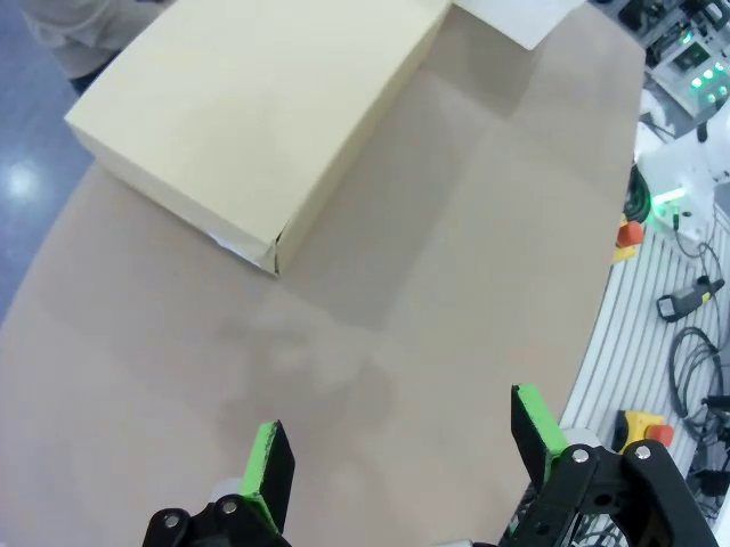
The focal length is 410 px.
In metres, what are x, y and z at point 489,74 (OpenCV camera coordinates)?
(0.165, -0.277, 0.495)

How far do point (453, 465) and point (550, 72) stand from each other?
1.800 ft

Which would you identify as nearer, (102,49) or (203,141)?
(203,141)

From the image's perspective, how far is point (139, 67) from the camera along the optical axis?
27.8 cm

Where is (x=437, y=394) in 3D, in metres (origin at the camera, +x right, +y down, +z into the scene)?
(0.072, 0.117, 0.409)

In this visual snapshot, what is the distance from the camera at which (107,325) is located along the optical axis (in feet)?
1.166

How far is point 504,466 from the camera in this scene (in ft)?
1.346

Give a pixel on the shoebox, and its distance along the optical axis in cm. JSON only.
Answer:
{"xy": [252, 108], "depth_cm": 29.2}

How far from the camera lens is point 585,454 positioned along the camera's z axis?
0.287 feet

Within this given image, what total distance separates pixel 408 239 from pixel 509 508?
12.80 inches

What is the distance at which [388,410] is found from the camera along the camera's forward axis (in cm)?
39.7

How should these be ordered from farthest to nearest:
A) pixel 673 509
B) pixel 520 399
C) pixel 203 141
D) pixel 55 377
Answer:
1. pixel 55 377
2. pixel 203 141
3. pixel 520 399
4. pixel 673 509

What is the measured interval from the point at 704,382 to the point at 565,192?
1.914 ft

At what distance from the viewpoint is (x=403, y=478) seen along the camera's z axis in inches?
15.28

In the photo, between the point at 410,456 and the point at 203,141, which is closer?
the point at 203,141

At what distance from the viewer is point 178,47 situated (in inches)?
11.33

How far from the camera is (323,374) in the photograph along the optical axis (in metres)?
0.391

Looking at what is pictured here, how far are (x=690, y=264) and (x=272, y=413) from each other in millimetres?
843
